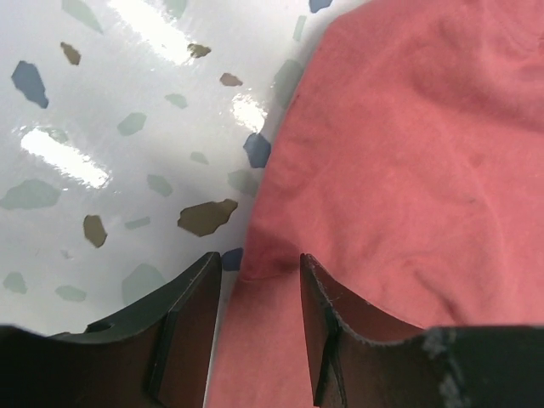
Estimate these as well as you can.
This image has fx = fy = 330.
How far is the point at (222, 138) from where the picture was taken? Report lengths in millimetres. Just the number. 139
Give the depth of the point at (342, 193) relative to the camera. Report lengths in millimetres. Just the number. 160
What distance separates the point at (429, 75) from the point at (273, 316)? Report lengths in millimetres. Just the number. 139
camera to the point at (439, 266) distance pls
Report lengths in millimetres. Just the number. 188
What's the range from the camera to the point at (429, 75)? Report lengths in millimetres. Just the number. 156
At what distance from the camera does the point at (269, 42) appear? Report lengths in millimetres. Just the number. 135
How distant is the point at (222, 138) from the point at (410, 133)? Report lengths in millimetres. Just the number. 92
how far between the point at (269, 42) and the point at (342, 193)
Report lengths in millimetres. Just the number. 74
